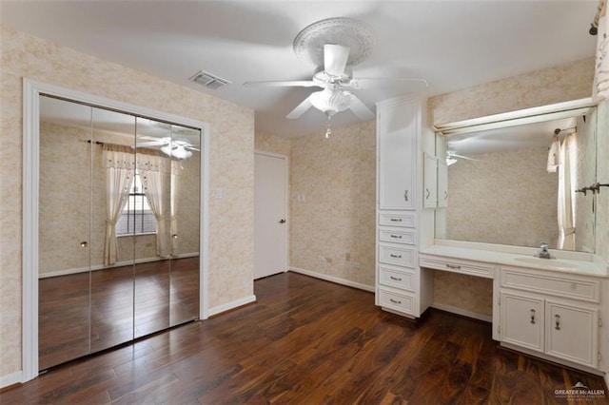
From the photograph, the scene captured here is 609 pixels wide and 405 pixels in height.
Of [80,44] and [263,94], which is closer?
[80,44]

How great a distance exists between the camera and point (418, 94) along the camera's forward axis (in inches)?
107

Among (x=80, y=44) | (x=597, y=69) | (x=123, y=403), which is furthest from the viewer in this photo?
(x=80, y=44)

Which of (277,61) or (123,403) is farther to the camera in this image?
(277,61)

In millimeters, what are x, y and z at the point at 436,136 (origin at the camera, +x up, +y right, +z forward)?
(780, 1554, 3049)

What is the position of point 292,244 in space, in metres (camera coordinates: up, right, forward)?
(-0.77, -0.22, 4.72)

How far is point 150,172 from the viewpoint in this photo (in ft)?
7.97

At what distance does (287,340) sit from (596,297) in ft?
7.82

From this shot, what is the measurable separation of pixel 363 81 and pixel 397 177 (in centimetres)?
134

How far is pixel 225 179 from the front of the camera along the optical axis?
3.00m

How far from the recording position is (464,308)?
2.89m

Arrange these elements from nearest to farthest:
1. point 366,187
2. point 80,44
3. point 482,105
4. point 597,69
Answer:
1. point 597,69
2. point 80,44
3. point 482,105
4. point 366,187

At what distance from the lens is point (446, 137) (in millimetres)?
3109

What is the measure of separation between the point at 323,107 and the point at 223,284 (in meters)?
2.24

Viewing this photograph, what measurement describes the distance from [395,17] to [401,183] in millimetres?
1653

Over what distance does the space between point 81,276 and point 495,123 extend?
4.09 meters

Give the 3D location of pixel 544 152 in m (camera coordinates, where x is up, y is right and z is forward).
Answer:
(0.48, 2.32, 2.50)

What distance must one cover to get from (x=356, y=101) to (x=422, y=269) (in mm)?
1905

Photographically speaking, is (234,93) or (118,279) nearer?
(118,279)

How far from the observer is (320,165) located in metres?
4.31

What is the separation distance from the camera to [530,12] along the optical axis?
157 cm

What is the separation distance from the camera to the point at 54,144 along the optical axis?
6.34ft

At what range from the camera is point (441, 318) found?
2.86 meters
